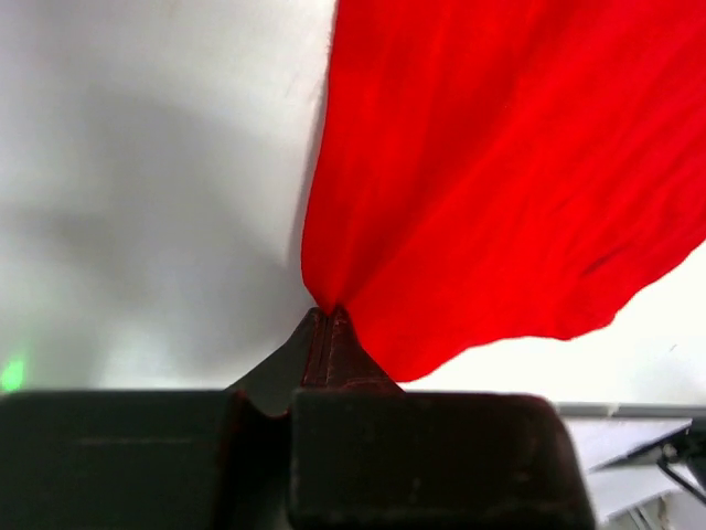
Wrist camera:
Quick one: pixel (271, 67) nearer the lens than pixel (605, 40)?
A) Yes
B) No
A
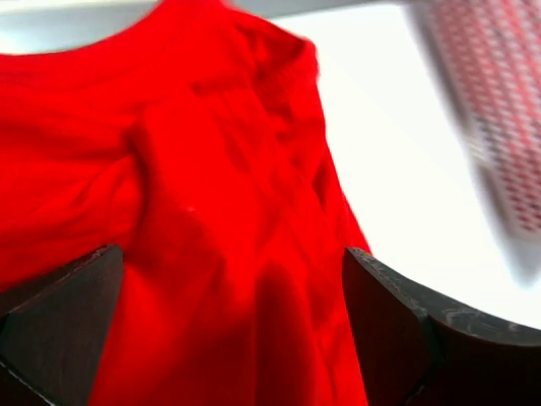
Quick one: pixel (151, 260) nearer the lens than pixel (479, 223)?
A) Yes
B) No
A
